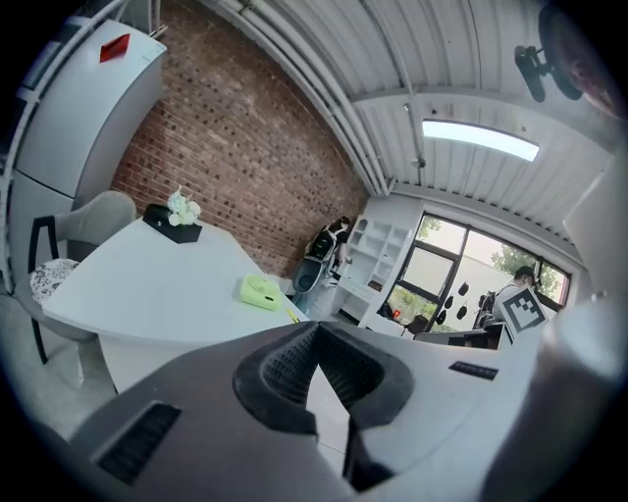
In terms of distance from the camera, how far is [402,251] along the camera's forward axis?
7.199 feet

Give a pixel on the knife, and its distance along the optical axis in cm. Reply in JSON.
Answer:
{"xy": [290, 314], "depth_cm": 44.0}

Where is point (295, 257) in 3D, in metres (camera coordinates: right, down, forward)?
(-0.300, 0.123, 2.123)

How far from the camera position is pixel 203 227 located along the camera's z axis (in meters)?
0.868

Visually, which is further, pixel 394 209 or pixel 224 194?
pixel 394 209

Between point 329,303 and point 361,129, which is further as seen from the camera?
point 329,303

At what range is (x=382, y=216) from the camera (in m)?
2.774

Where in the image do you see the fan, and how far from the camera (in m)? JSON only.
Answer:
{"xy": [262, 293], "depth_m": 0.412}

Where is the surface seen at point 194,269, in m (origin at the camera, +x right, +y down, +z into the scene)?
(-0.377, 0.063, 0.382)

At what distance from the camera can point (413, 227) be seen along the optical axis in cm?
240.8

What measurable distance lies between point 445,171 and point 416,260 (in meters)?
1.659

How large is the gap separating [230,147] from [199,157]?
11.01 inches

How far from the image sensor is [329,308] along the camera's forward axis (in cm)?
234.8

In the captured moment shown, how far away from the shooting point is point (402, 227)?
7.371 feet

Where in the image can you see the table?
(137, 285)

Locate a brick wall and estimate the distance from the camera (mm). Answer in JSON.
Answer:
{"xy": [245, 148], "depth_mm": 1152}

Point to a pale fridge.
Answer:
[69, 127]

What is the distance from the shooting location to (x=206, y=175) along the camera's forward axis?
101.7 cm

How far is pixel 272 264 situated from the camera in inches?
73.57

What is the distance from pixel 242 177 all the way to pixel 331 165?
1265 millimetres

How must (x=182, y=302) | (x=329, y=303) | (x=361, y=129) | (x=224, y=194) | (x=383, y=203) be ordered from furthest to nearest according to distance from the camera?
(x=383, y=203), (x=329, y=303), (x=361, y=129), (x=224, y=194), (x=182, y=302)

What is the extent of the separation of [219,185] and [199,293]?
1217 millimetres
